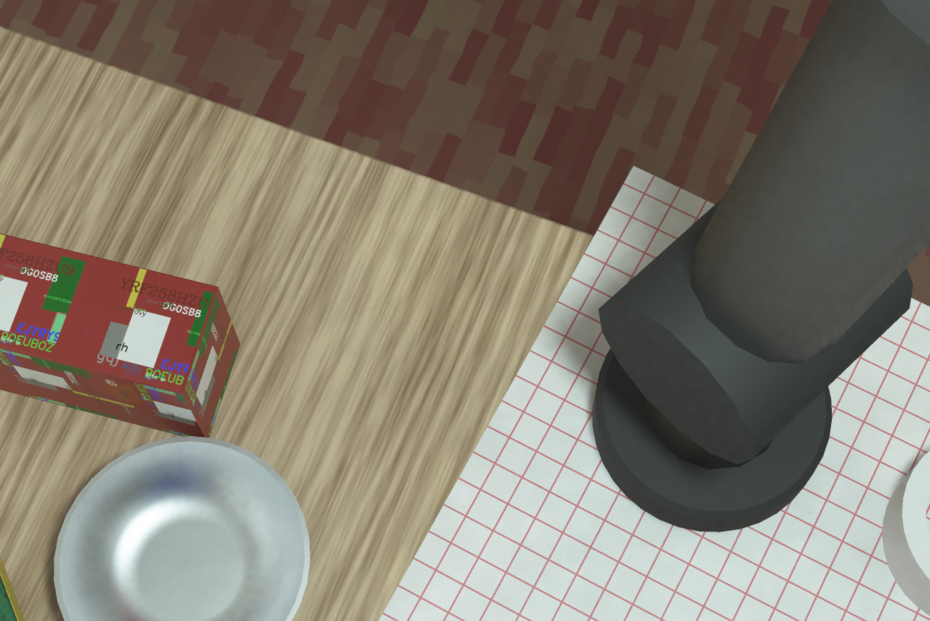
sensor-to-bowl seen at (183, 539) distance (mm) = 943
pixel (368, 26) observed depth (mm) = 1996
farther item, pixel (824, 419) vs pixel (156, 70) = pixel (156, 70)
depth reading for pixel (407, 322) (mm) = 993
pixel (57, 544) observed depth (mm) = 912
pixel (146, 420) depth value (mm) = 956
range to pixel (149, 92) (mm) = 1050
